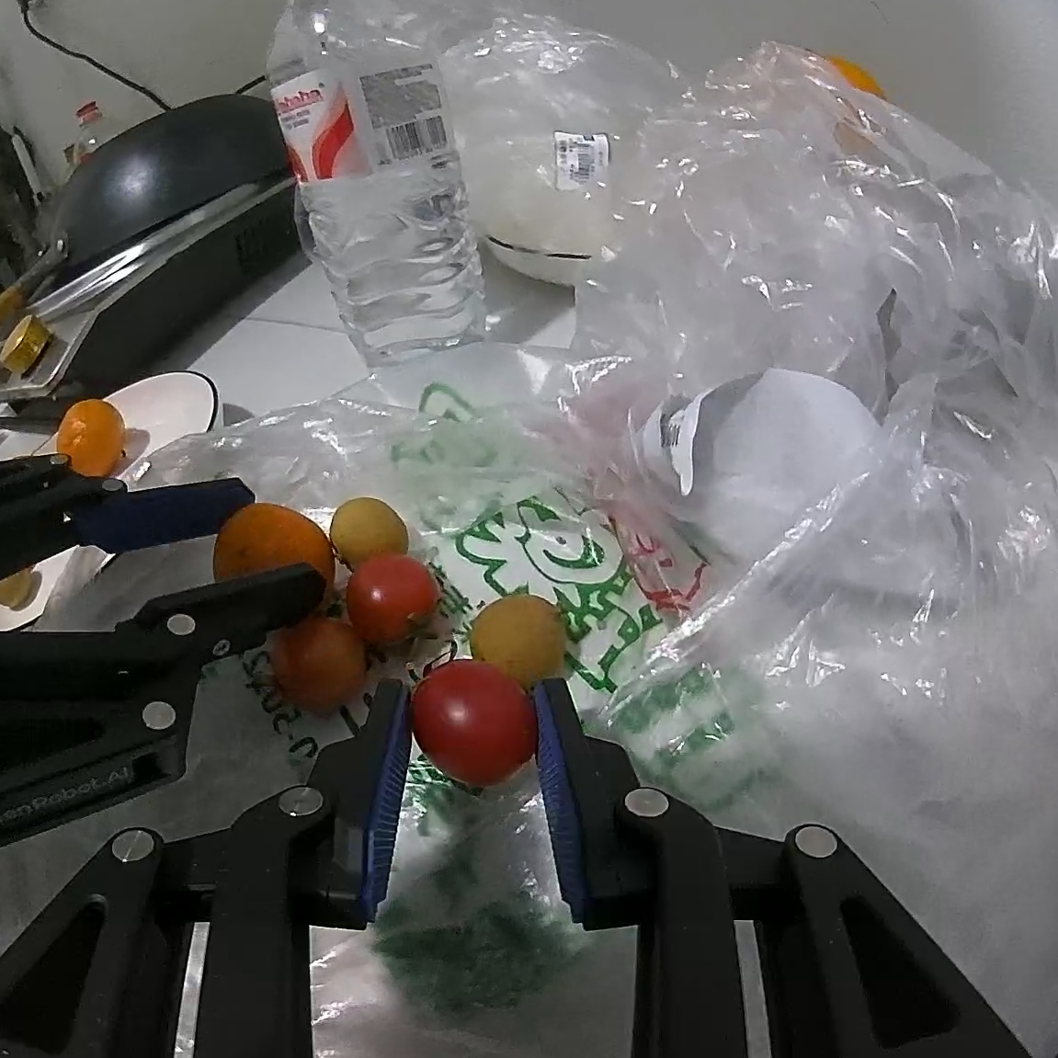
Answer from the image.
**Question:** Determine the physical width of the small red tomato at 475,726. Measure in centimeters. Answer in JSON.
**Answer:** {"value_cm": 2.4}

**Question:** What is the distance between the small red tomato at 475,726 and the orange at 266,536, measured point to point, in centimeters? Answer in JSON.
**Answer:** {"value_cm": 9.0}

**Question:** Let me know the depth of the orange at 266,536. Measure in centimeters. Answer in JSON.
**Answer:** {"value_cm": 16.1}

